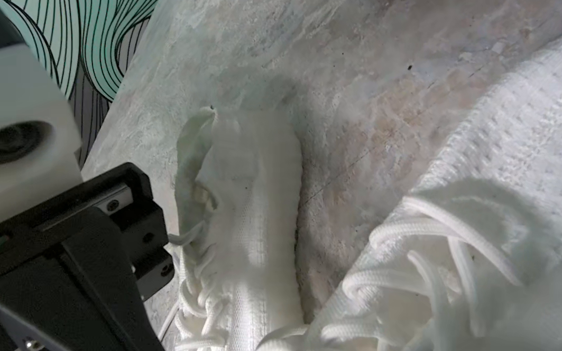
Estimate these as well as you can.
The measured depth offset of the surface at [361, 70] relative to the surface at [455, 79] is 4.9cm.
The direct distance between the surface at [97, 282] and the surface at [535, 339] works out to 15.2cm.
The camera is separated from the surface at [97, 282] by 14.1cm.
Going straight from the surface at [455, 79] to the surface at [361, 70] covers 6.4cm.
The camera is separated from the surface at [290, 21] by 30.7cm.
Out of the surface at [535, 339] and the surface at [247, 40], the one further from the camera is the surface at [247, 40].
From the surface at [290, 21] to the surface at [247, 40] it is 5.9cm.
